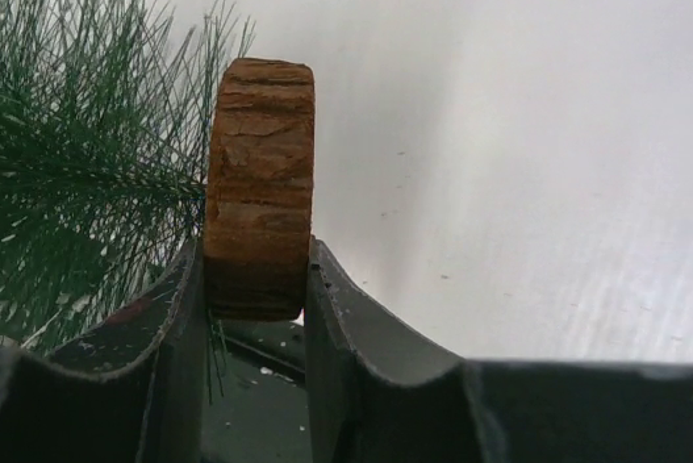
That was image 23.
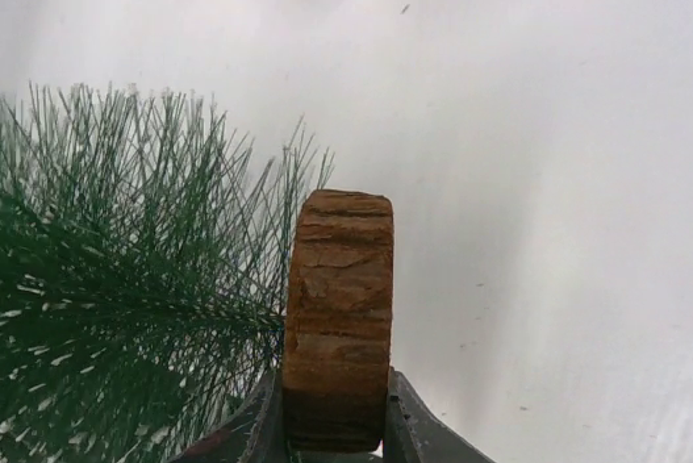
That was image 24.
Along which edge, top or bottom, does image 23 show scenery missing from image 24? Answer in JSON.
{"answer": "bottom"}

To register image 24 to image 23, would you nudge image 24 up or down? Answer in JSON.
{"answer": "up"}

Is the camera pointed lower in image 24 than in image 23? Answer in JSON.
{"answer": "no"}

